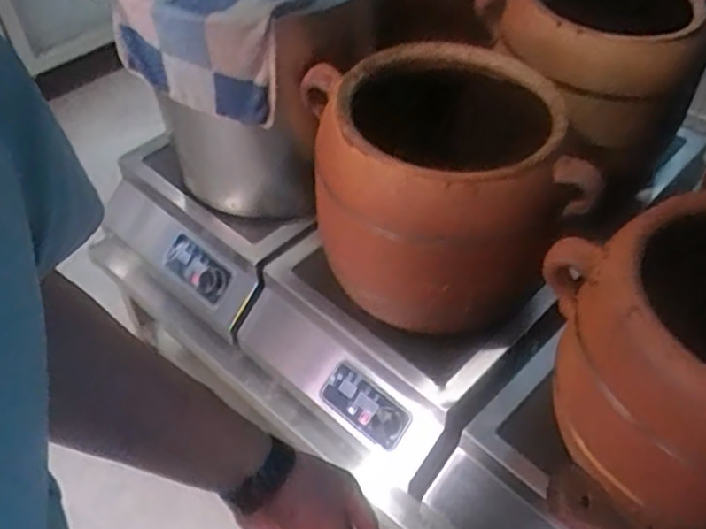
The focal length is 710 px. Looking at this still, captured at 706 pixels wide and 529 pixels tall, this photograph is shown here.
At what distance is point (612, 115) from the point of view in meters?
1.27

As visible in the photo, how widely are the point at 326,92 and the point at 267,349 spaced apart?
0.48 meters

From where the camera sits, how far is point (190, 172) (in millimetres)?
1377

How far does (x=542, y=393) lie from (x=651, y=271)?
248 mm

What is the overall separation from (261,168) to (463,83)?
0.37 metres

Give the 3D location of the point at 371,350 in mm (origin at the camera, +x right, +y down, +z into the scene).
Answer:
(31, 144, 1180)

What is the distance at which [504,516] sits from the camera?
103.4 centimetres

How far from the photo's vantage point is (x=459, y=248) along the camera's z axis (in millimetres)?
936

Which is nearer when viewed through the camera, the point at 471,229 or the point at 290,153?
the point at 471,229

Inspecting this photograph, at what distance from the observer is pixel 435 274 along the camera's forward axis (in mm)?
959

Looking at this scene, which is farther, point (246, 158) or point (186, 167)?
point (186, 167)

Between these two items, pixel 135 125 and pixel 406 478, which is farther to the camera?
pixel 135 125

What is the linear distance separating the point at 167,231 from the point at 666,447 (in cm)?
102.0

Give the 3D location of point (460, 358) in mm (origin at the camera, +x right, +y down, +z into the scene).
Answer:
(169, 149, 1114)

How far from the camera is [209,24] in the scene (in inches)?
41.59

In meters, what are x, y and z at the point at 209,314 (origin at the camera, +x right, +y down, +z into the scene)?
(-0.274, 0.096, 1.378)

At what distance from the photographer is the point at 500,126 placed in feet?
3.99

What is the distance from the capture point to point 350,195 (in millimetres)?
952

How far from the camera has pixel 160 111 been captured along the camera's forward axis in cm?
139.1

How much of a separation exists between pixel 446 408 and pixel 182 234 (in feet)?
2.10

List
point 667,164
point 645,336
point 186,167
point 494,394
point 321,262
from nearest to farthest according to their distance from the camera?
point 645,336 < point 494,394 < point 321,262 < point 186,167 < point 667,164

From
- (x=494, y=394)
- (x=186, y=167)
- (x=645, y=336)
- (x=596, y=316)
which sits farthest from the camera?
(x=186, y=167)

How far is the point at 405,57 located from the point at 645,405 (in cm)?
66.8
